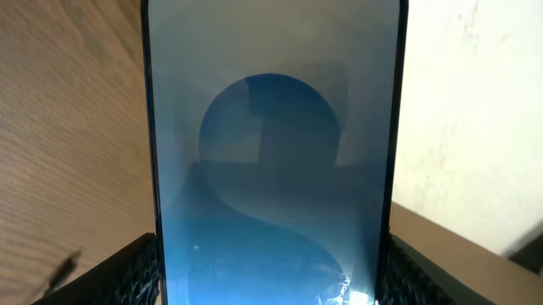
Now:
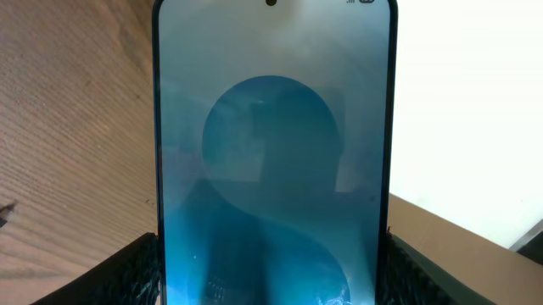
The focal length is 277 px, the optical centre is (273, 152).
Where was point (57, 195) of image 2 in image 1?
[111, 240]
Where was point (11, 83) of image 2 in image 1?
[83, 163]
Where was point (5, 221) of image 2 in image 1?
[76, 265]
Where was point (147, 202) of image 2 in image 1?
hidden
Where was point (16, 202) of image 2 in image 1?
[81, 248]
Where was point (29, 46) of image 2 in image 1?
[96, 134]
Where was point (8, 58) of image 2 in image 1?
[82, 145]
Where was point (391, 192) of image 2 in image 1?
[392, 196]
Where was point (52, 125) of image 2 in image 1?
[109, 188]
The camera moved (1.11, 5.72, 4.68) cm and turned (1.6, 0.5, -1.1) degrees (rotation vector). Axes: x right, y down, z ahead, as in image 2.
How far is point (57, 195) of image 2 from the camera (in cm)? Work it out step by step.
In image 1: (111, 240)
Lens distortion: small
With the camera's turn undone = (111, 240) rotated by (-1.6, -0.5, 1.1) degrees = (104, 246)
Parallax in y = 246 - 195 = 51 px
Pixels from centre = 246 - 152 = 94 px
Depth = (focal length × move down - pixels from centre × move ahead) / parallax = (277 × 5.72 - 94 × 4.68) / 51 = (1584.44 - 439.92) / 51 = 1144.52 / 51 = 22.4 cm
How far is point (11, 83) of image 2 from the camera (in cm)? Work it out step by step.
In image 1: (83, 163)
Lens distortion: small
With the camera's turn undone = (83, 163) rotated by (-1.6, -0.5, 1.1) degrees = (79, 167)
Parallax in y = 167 - 83 = 84 px
Pixels from centre = 167 - 152 = 15 px
Depth = (focal length × move down - pixels from centre × move ahead) / parallax = (277 × 5.72 - 15 × 4.68) / 84 = (1584.44 - 70.2) / 84 = 1514.24 / 84 = 18.0 cm
